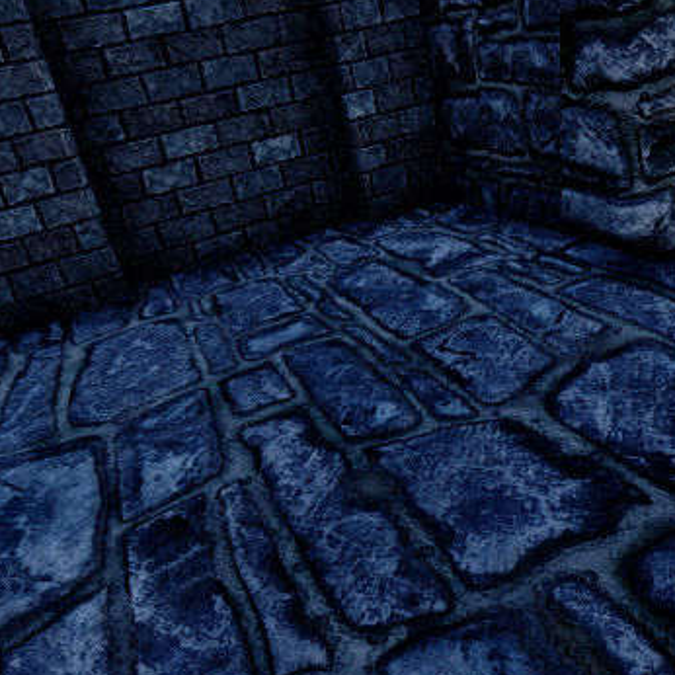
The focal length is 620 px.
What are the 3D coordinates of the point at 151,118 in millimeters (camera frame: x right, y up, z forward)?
(-1189, 1419, 3957)

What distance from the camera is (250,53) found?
158 inches

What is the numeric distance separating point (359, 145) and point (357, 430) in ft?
8.67

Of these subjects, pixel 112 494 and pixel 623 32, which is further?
pixel 623 32

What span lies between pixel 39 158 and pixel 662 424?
3495 mm

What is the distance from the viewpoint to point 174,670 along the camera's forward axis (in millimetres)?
1568

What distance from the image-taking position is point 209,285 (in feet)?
13.2

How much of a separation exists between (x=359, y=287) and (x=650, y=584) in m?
2.26

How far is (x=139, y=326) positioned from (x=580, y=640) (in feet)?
9.43

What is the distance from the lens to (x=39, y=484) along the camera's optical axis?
2.39m

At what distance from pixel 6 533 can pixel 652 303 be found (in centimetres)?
264

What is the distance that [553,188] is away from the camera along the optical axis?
139 inches

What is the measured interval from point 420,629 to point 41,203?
10.9 feet

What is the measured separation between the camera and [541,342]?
2.56 metres

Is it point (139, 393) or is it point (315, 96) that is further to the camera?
point (315, 96)

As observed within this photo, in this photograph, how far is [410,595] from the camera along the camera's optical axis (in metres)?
1.61

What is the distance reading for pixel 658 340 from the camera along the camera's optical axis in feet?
7.83

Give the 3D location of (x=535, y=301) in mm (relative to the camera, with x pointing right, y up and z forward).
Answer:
(934, 178, 2895)

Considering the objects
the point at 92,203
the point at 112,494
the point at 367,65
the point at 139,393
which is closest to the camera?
the point at 112,494

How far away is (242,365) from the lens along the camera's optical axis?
9.59ft

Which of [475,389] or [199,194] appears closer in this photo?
[475,389]

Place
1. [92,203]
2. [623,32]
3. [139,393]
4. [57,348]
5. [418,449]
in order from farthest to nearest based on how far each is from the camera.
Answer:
[92,203] > [57,348] > [139,393] > [623,32] > [418,449]

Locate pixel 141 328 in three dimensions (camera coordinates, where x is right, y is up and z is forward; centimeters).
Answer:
(-111, 6, 359)
